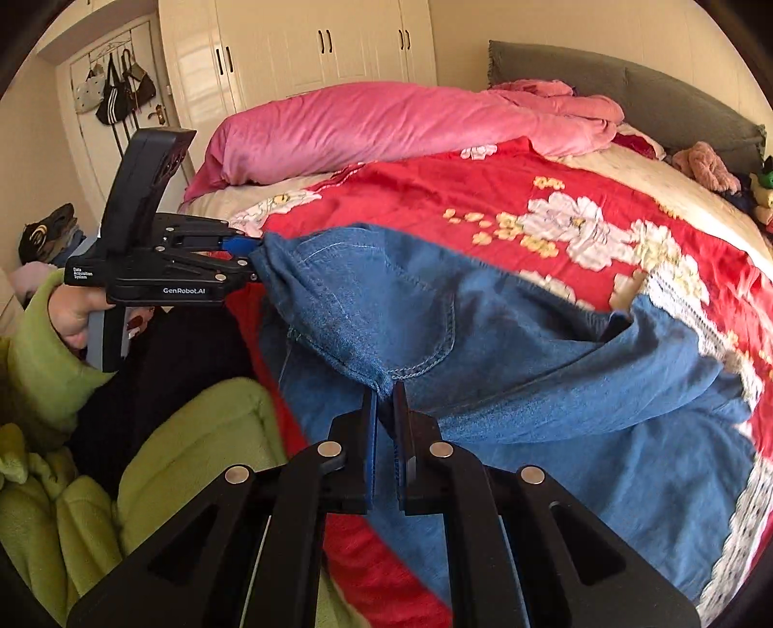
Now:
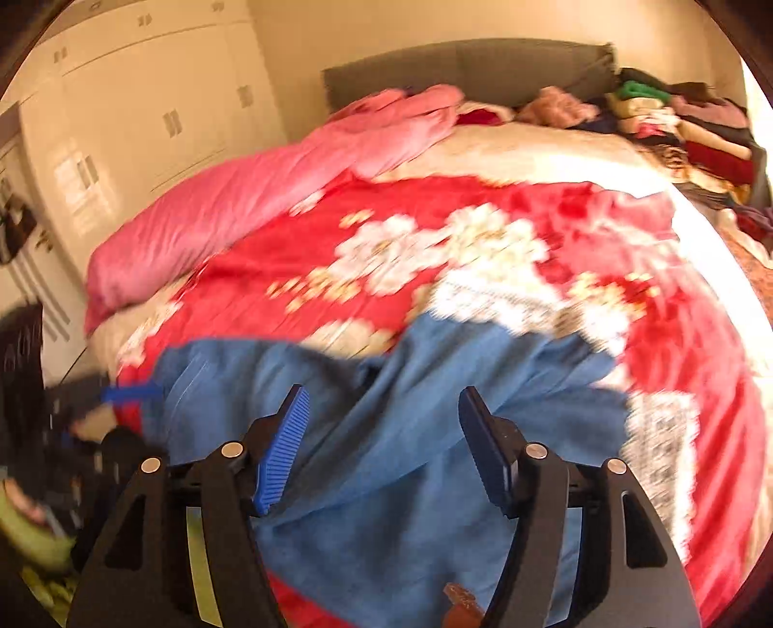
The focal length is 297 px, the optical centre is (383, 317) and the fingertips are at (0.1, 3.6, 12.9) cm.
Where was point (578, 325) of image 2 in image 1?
[740, 370]
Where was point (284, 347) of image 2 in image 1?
[498, 275]
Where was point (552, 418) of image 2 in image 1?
[708, 437]
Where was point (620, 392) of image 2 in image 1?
[751, 444]
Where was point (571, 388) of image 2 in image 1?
[723, 417]
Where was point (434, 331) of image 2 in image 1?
[654, 313]
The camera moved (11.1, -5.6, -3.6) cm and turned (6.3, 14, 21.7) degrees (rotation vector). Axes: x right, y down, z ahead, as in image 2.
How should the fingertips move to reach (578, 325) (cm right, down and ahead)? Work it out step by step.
In image 1: (740, 370)
Lens distortion: too large to triangulate
Estimated depth ~ 21.7 cm
Right of the camera ~ 16.8 cm
Down from the camera ~ 0.7 cm
Offset = (right, down, depth) - fingertips = (16.8, 0.7, 21.7) - (0.1, 3.6, 12.9) = (16.7, -2.9, 8.8) cm
Between the fingers? no
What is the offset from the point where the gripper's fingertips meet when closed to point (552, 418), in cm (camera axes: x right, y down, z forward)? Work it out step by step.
In image 1: (708, 437)
Lens distortion: too large to triangulate
Estimated depth ~ 17.4 cm
Right of the camera ~ 11.8 cm
Down from the camera ~ 7.0 cm
Offset = (right, down, depth) - fingertips = (11.8, 7.0, 17.4) - (0.1, 3.6, 12.9) = (11.7, 3.4, 4.5) cm
Between the fingers? no
